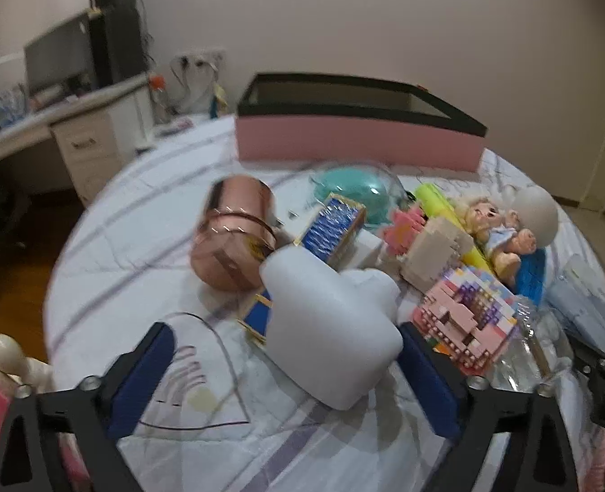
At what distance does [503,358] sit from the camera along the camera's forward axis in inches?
4.43

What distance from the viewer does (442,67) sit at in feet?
3.788

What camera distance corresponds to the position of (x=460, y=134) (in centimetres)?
24.9

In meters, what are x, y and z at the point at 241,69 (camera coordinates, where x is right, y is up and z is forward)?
(-0.282, 0.864, 1.134)

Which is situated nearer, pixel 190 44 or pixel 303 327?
pixel 303 327

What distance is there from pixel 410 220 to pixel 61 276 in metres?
0.229

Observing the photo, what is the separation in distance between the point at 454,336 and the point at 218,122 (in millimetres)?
373

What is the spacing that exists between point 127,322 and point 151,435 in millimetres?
62

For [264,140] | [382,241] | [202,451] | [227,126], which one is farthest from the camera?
[227,126]

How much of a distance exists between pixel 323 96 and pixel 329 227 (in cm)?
37.1

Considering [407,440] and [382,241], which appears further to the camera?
[382,241]

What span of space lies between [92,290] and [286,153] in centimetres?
20.5

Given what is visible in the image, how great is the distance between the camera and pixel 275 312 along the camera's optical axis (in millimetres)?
97

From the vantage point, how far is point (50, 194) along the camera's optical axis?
4.675ft

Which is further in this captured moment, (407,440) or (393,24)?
(393,24)

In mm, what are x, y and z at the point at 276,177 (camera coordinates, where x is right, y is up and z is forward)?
(-22, 60, 235)

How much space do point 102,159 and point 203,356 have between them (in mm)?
1095

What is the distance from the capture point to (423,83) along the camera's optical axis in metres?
1.225

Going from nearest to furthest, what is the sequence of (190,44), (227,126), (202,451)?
(202,451), (227,126), (190,44)

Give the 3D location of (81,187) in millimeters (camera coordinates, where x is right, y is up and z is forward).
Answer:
(-941, 253, 893)

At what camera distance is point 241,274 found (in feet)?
0.444

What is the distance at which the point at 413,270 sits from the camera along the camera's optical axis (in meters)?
0.146

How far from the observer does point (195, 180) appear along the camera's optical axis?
0.740ft
